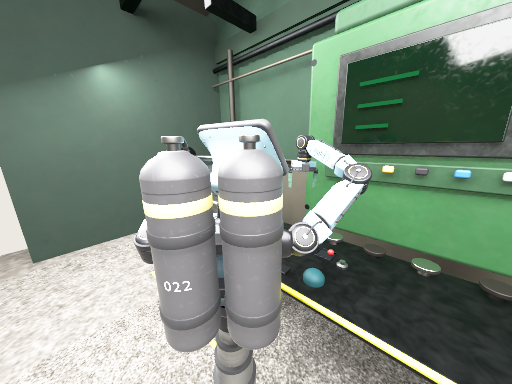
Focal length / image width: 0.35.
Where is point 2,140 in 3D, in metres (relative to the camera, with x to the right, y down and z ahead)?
(-2.877, -0.584, 2.204)

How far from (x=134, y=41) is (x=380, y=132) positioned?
367.9 cm

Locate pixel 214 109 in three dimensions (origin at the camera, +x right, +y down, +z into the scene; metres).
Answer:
(-0.874, -1.737, 4.091)

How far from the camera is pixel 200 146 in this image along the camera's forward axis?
13.089ft

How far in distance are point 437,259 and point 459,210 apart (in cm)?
162.7

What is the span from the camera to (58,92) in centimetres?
245.7

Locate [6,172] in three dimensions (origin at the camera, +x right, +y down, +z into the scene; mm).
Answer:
(-2902, -227, 2259)

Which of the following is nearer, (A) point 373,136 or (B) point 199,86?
(A) point 373,136

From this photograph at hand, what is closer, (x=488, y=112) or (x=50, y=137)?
(x=488, y=112)

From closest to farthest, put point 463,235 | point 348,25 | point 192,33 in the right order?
1. point 463,235
2. point 348,25
3. point 192,33

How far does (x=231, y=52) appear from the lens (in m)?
3.485

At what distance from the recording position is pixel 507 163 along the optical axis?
0.856 metres

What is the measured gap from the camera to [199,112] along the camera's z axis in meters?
3.860

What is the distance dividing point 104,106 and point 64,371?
2998 millimetres

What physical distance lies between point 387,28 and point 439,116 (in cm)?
55.5

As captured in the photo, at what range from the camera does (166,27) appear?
321.3 centimetres

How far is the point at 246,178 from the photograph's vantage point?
1.164 feet

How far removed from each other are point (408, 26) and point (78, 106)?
3562 mm

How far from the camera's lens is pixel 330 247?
1225mm

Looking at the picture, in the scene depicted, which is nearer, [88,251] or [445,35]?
[445,35]

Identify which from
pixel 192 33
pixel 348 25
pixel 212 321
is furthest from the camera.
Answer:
pixel 192 33

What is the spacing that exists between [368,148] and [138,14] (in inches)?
151.33

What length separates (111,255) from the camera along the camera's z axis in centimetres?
268.4
